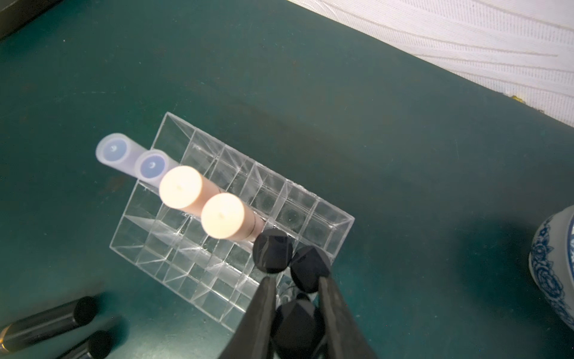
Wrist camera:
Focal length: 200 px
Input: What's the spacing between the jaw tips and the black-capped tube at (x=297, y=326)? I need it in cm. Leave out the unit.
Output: 2.7
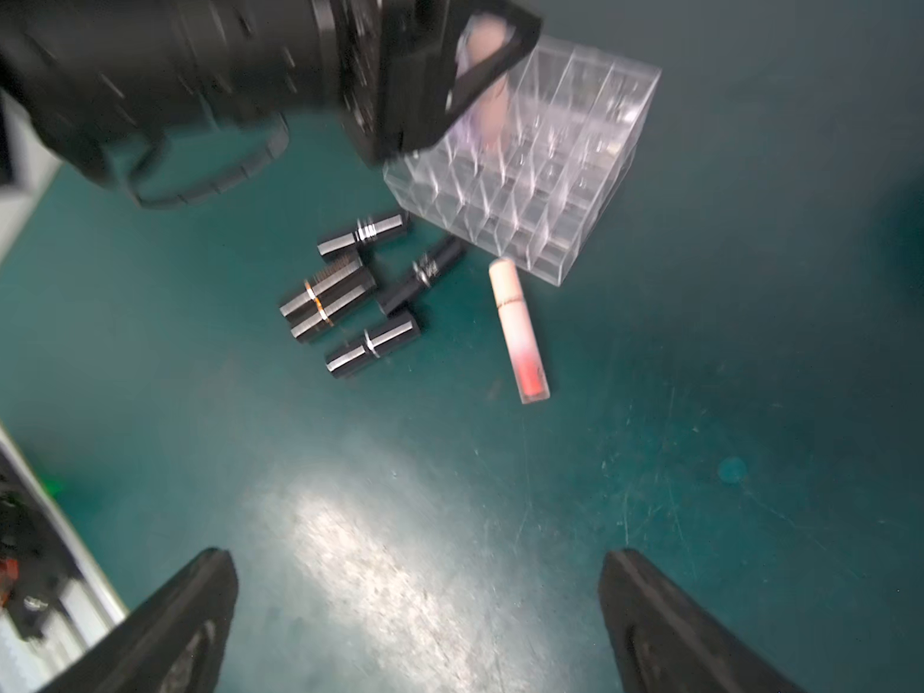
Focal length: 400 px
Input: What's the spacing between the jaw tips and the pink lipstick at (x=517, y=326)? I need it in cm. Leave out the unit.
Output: 19.8
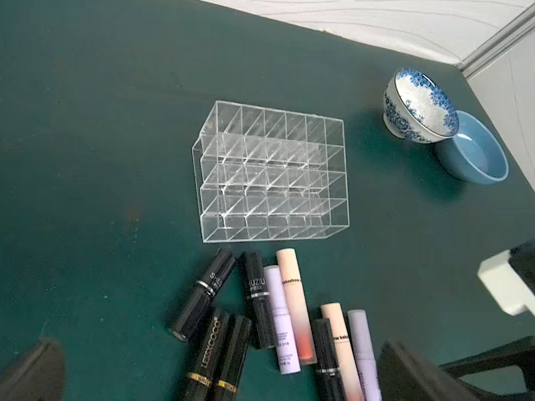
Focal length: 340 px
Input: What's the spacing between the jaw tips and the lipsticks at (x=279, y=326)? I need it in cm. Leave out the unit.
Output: 20.7
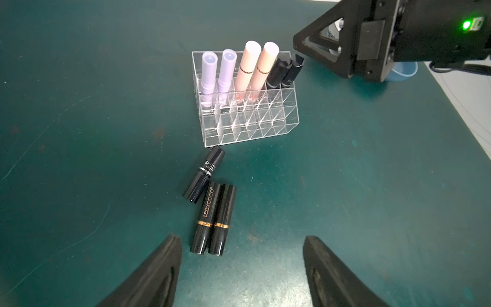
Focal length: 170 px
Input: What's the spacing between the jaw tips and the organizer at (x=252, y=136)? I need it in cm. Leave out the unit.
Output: 19.2
